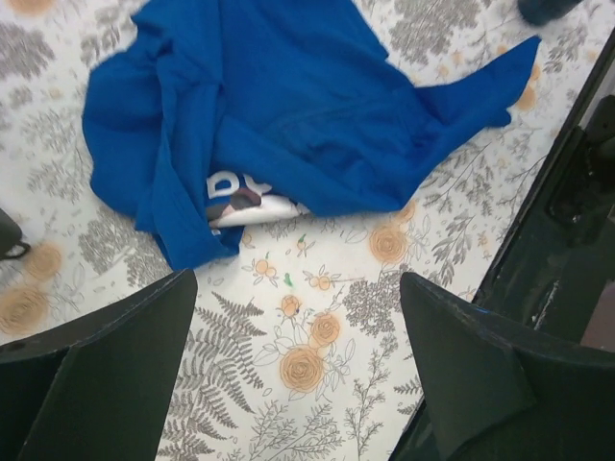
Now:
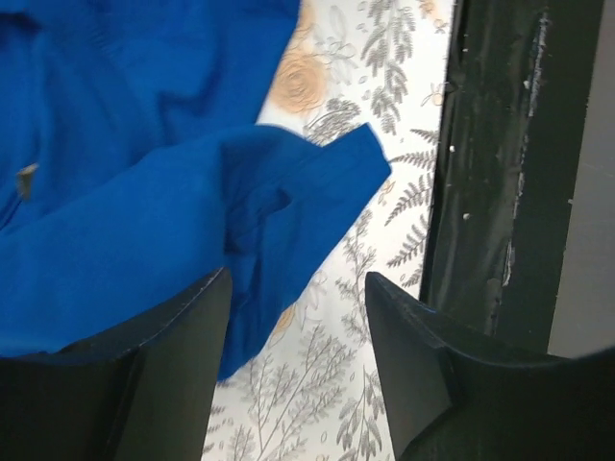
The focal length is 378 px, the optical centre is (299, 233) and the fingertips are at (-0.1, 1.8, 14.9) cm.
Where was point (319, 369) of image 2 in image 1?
[313, 438]
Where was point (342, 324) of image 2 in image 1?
[345, 413]
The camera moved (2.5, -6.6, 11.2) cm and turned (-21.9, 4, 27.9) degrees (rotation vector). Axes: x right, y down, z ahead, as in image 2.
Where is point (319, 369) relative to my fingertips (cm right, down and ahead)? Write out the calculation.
Same point in image 1: (313, 438)
Lens distortion: small
Without the rotation = (313, 438) rotated by (21.9, -4, -27.9) degrees = (338, 261)
Disparity in y = 261 − 369 = -108 px
Pixels from centre = 261 − 233 = 28 px
Depth = (focal length × move down − pixels from centre × move ahead) / disparity = (378 × (-6.6) − 28 × 11.2) / (-108) = (-2494.8 − 313.6) / (-108) = -2808.4 / (-108) = 26.0 cm
Right of the camera = (x − centre x) × depth / focal length = (319 − 299) × 26.0 / 378 = 1.4 cm
Down from the camera = (y − centre y) × depth / focal length = (369 − 233) × 26.0 / 378 = 9.4 cm
From the fingertips = (right, down, depth) − fingertips = (1.4, 9.4, 26.0) − (-0.1, 1.8, 14.9) = (1.5, 7.6, 11.1) cm
Would the fingertips close on that exact spot? no
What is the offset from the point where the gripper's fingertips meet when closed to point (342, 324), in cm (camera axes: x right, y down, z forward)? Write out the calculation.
Same point in image 1: (345, 413)
Lens distortion: small
Without the rotation = (345, 413) rotated by (21.9, -4, -27.9) degrees = (355, 229)
Disparity in y = 229 − 324 = -95 px
Pixels from centre = 229 − 233 = -4 px
Depth = (focal length × move down − pixels from centre × move ahead) / disparity = (378 × (-6.6) − (-4) × 11.2) / (-95) = (-2494.8 − (-44.8)) / (-95) = -2450 / (-95) = 25.8 cm
Right of the camera = (x − centre x) × depth / focal length = (342 − 299) × 25.8 / 378 = 2.9 cm
Down from the camera = (y − centre y) × depth / focal length = (324 − 233) × 25.8 / 378 = 6.2 cm
From the fingertips = (right, down, depth) − fingertips = (2.9, 6.2, 25.8) − (-0.1, 1.8, 14.9) = (3.0, 4.4, 10.9) cm
Would the fingertips close on that exact spot? no
